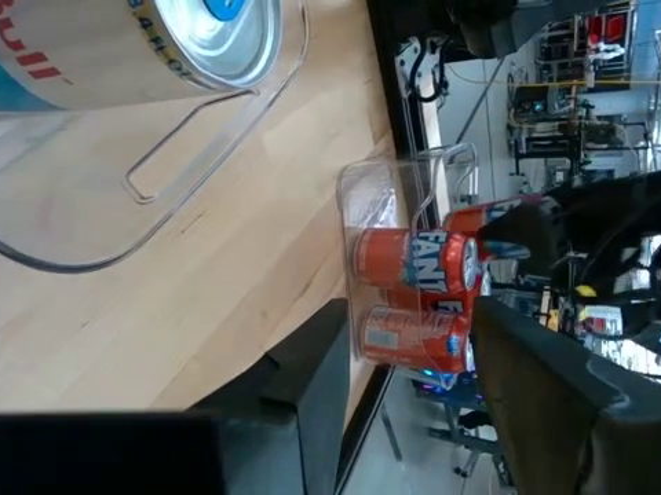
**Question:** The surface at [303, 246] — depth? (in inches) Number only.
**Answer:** 16.5

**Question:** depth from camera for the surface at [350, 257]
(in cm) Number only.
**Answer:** 49.8

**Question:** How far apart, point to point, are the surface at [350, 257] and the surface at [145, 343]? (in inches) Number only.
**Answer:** 10.3

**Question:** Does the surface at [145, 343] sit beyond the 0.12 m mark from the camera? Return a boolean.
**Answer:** True

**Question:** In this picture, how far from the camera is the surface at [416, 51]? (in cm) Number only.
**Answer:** 54.6

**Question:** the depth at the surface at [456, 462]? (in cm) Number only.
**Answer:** 350.8

